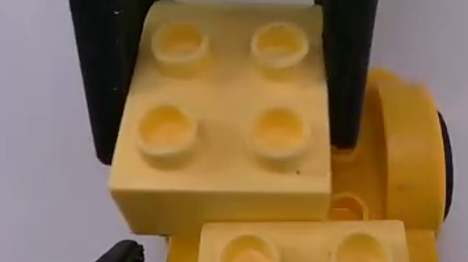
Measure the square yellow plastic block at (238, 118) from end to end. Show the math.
True span ≈ 3.2 cm
Opposite edges: (122, 118), (327, 118)
Span in pixels = 327 - 122 = 205 px
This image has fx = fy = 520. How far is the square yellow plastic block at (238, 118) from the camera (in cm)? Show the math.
Depth = focal length * true span / span in pixels = 520 * 3.2 / 205 = 8.1 cm
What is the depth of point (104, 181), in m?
0.126
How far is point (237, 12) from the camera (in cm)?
9.2
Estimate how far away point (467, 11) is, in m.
0.165
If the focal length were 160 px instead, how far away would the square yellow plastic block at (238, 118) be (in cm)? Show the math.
Depth = focal length * true span / span in pixels = 160 * 3.2 / 205 = 2.5 cm
